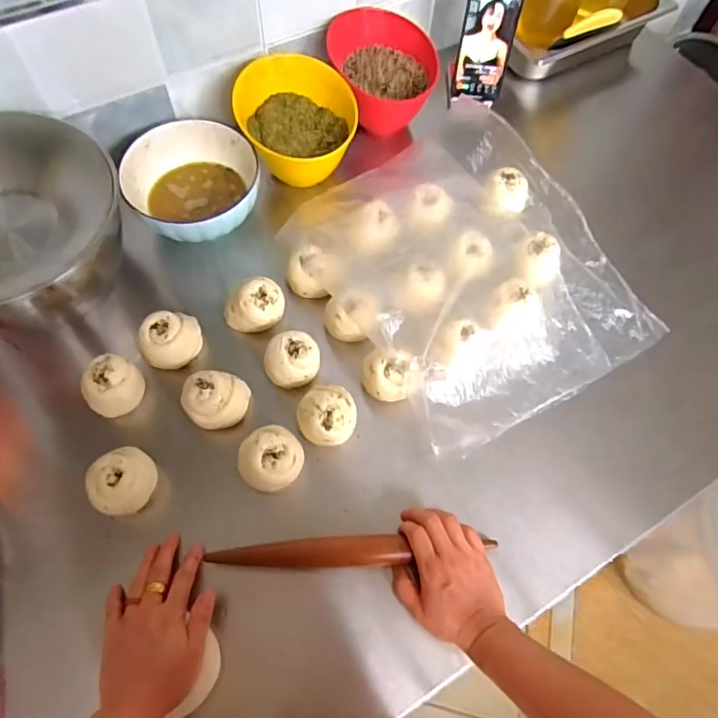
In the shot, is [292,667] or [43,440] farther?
[292,667]

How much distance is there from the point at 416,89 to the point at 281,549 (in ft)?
2.231

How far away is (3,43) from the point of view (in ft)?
1.901

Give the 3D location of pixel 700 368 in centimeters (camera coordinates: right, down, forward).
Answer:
(44.4, 1.4, 67.6)

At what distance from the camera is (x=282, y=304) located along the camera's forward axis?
0.662 metres

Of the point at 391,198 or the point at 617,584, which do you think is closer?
the point at 391,198

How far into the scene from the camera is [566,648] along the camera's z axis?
120.8 cm

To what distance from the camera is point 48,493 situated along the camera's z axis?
0.717 meters

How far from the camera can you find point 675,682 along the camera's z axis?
117.6cm

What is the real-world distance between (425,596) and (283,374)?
285 mm

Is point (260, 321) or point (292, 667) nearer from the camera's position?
point (260, 321)

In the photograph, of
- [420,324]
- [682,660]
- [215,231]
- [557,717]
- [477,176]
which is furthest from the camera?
[682,660]

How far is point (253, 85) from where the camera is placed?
72.0cm

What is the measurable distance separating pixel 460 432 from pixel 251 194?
15.92 inches

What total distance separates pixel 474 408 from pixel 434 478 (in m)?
0.098

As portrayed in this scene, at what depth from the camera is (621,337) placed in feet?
2.242

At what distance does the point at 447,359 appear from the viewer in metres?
0.618

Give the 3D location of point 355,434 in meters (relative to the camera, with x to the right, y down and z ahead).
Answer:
(-0.004, 0.092, 0.622)

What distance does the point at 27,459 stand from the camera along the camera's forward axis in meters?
0.702

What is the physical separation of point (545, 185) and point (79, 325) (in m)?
0.664

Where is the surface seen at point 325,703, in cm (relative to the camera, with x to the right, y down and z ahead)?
(-6.1, 63.4, 92.2)

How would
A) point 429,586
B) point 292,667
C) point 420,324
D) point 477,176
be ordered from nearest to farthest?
point 429,586
point 420,324
point 477,176
point 292,667

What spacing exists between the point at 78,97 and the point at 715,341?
0.886 meters
